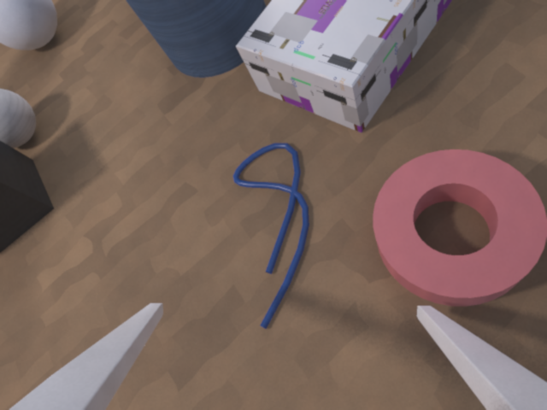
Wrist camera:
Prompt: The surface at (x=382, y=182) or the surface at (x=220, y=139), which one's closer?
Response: The surface at (x=382, y=182)

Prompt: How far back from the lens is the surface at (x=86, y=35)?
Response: 33.3 cm

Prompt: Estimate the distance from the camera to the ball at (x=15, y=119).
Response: 27.4 cm

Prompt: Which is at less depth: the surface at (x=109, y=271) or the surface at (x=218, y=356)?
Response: The surface at (x=218, y=356)

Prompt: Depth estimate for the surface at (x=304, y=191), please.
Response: 21.1 cm

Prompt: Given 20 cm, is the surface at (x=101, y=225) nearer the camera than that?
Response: No

